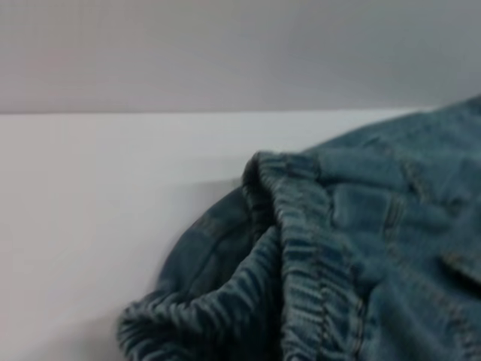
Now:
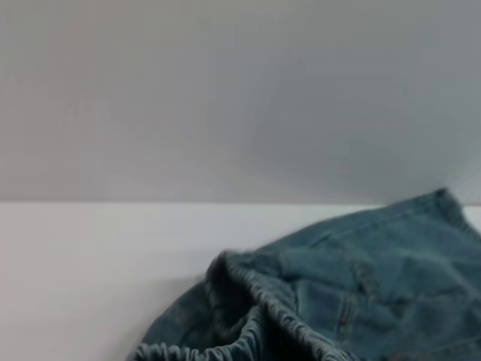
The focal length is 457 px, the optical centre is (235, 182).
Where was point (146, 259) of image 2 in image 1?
[183, 164]
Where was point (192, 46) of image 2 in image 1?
out of view
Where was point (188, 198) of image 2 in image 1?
[224, 102]
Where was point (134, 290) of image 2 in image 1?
[172, 194]
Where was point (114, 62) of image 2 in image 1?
out of view
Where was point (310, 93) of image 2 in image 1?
out of view
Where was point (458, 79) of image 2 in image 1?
out of view
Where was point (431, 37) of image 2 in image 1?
out of view
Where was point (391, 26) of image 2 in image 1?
out of view
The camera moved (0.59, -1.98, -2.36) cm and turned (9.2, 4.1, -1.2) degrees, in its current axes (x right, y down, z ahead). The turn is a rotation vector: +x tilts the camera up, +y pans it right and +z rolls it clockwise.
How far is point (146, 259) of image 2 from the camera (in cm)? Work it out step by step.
In image 1: (183, 164)
Lens distortion: small
With the camera's turn undone = (183, 164) rotated by (-9.2, -4.1, 1.2) degrees = (149, 236)
Disparity in y = 236 - 259 = -23 px
Pixels from centre = 236 - 182 = 54 px
Depth = (focal length * move down - pixels from centre * move ahead) / disparity = (457 * (-1.98) - 54 * (-2.36)) / (-23) = (-904.86 - (-127.44)) / (-23) = -777.42 / (-23) = 33.8 cm
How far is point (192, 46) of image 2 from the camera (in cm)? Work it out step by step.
In image 1: out of view, so can't triangulate
Depth by eye ≈ 31.2 cm
